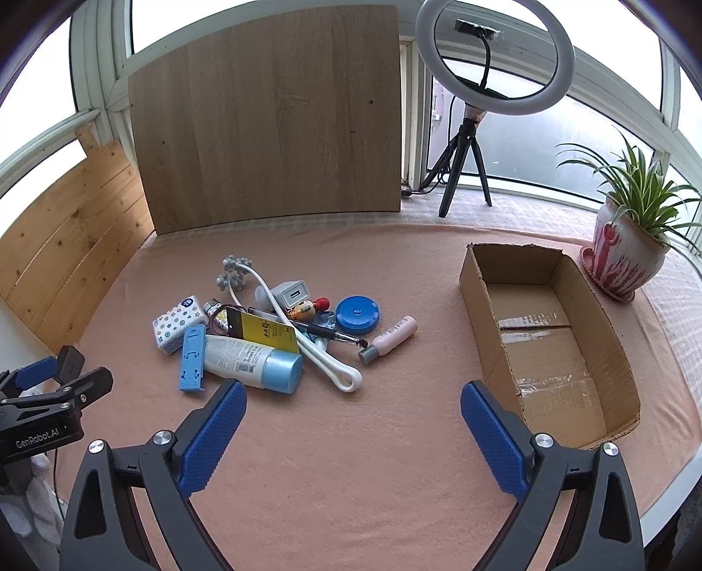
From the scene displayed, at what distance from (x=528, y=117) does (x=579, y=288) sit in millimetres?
466

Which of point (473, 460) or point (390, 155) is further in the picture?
point (390, 155)

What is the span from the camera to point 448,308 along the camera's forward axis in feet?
1.056

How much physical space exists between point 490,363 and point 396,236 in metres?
0.259

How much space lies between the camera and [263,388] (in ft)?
0.819

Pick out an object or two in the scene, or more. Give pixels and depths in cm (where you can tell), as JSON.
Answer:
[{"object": "cardboard box", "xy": [614, 347]}, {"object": "white lotion tube", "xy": [252, 358], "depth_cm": 25.5}, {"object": "blue phone stand", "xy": [191, 359], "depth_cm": 26.5}]

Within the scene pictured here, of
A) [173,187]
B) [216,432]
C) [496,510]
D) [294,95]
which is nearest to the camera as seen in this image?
[216,432]

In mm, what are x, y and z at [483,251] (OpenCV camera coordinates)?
(166, -68, 309)

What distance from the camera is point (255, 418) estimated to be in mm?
242

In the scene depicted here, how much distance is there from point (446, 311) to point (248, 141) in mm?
433

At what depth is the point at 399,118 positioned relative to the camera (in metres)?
0.373

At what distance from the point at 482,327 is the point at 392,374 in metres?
0.107

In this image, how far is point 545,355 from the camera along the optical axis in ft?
0.855

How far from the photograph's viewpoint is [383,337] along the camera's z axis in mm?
279

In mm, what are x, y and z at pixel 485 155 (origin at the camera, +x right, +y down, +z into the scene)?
(320, -357, 517)

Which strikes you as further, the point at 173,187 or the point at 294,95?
the point at 173,187

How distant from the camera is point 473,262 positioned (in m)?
0.281

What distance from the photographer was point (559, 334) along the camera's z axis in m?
0.276
